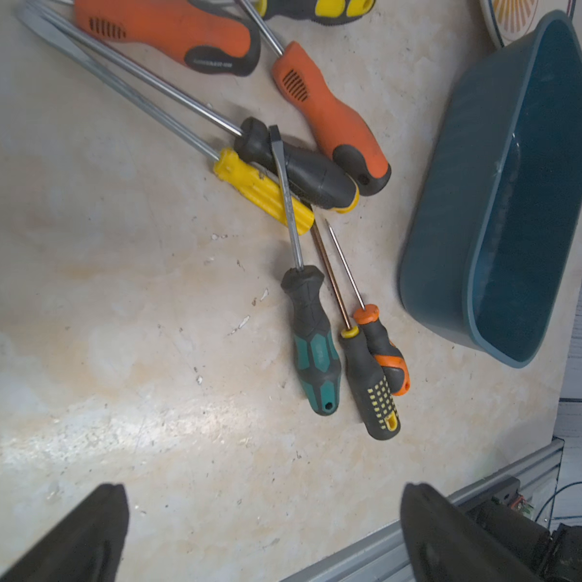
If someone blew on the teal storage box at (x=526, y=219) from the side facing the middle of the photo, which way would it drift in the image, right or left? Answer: Right
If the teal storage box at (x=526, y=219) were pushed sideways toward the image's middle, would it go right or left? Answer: Left
